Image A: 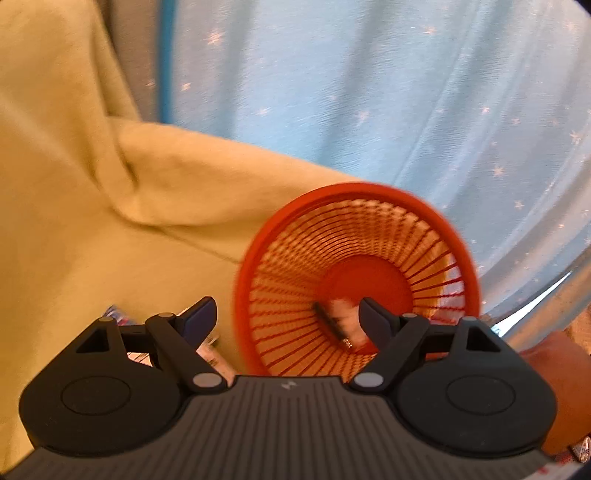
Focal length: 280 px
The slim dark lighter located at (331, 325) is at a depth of 336 mm.
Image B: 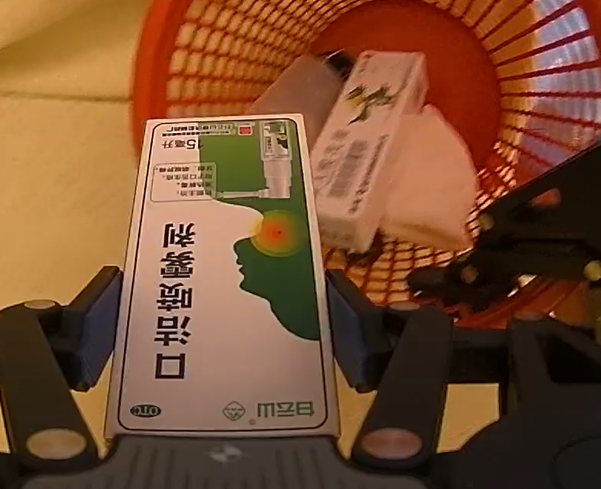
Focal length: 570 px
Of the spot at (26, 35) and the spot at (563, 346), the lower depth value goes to the spot at (563, 346).
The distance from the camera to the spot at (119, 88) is 361 mm.
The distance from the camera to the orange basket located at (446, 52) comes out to 328 mm.
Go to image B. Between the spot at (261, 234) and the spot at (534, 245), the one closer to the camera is the spot at (261, 234).
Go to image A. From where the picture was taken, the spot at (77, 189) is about 269 mm away.
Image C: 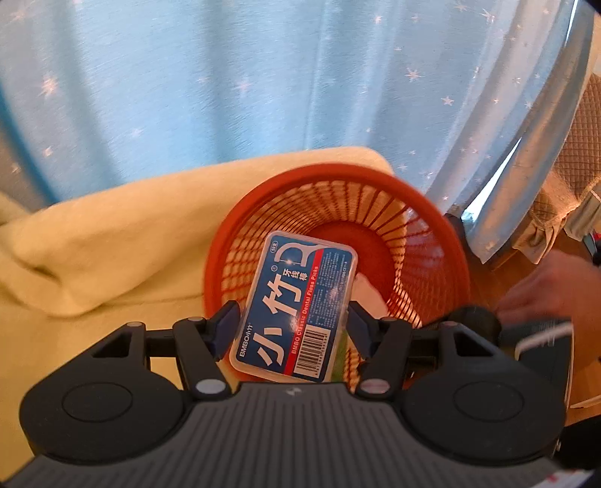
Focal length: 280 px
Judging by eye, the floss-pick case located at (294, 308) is 140 mm from the camera.
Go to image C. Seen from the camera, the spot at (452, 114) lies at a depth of 517 mm.
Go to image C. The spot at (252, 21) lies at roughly 300 mm from the camera.
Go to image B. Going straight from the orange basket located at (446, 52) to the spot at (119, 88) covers 217 mm.
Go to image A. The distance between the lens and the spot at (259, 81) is 364 mm.
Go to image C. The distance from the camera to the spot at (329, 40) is 358 mm.
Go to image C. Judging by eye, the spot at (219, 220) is 273 mm from the camera.
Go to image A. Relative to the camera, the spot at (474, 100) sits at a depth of 321 mm.
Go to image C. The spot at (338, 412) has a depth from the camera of 53 mm.
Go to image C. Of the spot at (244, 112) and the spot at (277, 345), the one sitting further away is the spot at (244, 112).
